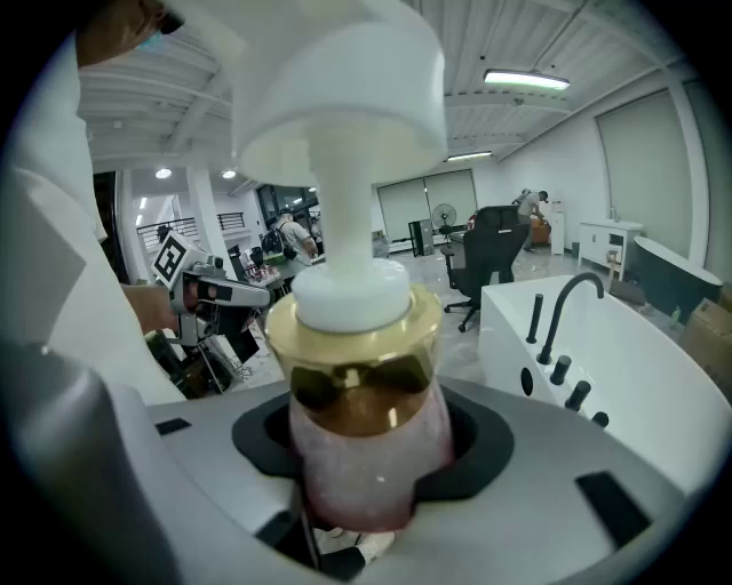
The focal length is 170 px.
From where the picture was taken, point (294, 249) is about 2.01 metres away.
Behind point (444, 358), at a greater camera distance, sits point (300, 214), by 5.28 metres.
The depth of point (466, 192) is 4.94 metres.
The distance between the camera and point (220, 327) comes out to 0.23 metres.
In camera coordinates, point (459, 311) has a depth of 1.82 metres.
The picture puts point (484, 202) at a depth of 4.79 metres.
